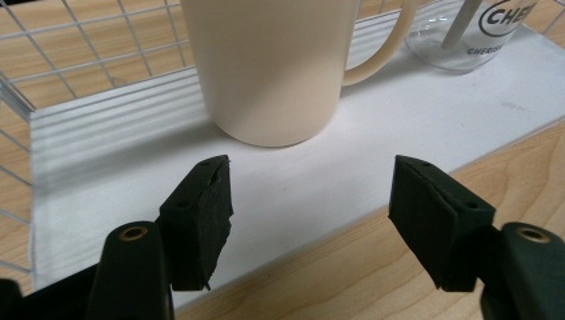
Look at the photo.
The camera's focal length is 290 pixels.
Please tell me the depth of the cream mug at 273,63 as seen from the camera. Answer: 12.6 centimetres
How far away from the viewer does the spot at pixel 69,127 sit? Answer: 18.0 centimetres
How much more distant from the viewpoint is the spot at pixel 385,263 than the spot at pixel 544,292? Answer: 10.7 centimetres
So how far away from us is the spot at pixel 195,211 in this picture? Answer: 7.0 centimetres
Which lies at the greater depth: the spot at pixel 239,224 or the spot at pixel 449,159? Answer: the spot at pixel 449,159
Can you tell how far the spot at pixel 156,251 is from the camera? Answer: 6.1 centimetres
